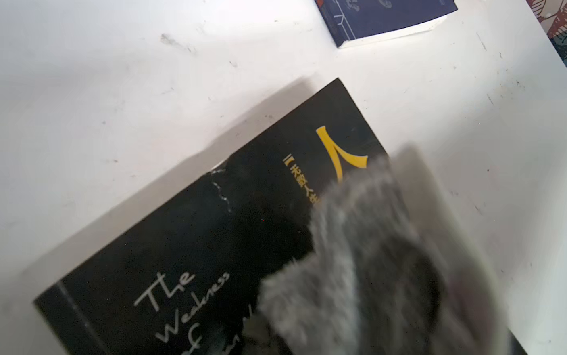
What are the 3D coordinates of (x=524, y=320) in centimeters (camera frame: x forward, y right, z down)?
(20.3, 16.4, 9.0)

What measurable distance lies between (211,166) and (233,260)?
0.039 m

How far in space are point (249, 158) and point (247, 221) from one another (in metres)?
0.023

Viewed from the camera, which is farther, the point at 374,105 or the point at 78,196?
the point at 374,105

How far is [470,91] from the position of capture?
0.838 feet

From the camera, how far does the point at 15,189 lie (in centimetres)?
8.2

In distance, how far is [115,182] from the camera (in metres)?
0.096

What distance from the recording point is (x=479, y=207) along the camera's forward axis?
0.696 ft

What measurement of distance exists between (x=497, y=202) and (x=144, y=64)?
0.262 metres

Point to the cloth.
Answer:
(361,276)

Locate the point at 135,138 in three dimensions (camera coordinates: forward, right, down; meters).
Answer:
(0.103, -0.059, -0.014)

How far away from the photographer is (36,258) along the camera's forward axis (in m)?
0.082

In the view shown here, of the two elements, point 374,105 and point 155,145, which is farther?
point 374,105

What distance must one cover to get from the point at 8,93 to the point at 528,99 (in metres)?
0.437

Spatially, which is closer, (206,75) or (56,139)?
(56,139)

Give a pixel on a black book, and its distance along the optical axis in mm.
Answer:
[190, 251], 94 mm

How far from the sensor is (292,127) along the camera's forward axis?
123mm

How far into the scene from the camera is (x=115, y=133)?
0.326 feet

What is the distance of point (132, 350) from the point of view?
0.083 m
